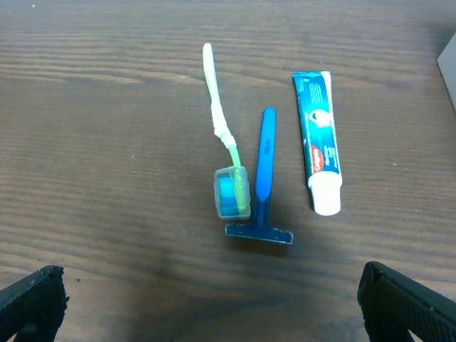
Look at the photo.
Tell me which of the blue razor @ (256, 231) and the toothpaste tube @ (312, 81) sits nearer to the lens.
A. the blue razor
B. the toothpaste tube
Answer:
A
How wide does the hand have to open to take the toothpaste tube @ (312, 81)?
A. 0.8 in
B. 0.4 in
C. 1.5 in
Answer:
A
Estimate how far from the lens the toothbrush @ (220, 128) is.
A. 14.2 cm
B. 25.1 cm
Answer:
B
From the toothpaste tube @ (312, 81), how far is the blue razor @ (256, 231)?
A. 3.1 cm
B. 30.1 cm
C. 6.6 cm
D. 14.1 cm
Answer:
D
